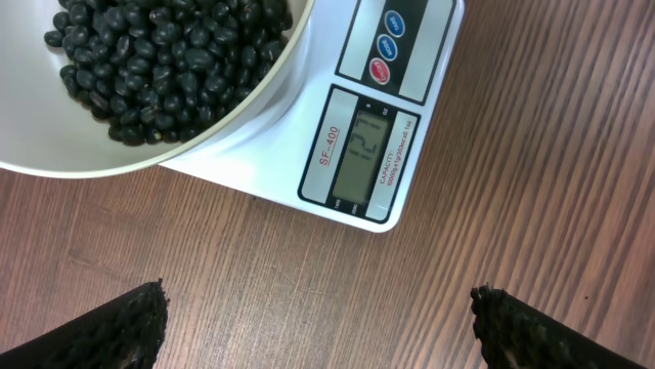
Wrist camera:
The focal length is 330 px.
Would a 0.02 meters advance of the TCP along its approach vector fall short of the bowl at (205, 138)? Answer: Yes.
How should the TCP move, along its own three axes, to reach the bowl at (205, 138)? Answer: Left by 0.039 meters; up by 0.038 meters; forward by 0.032 meters.
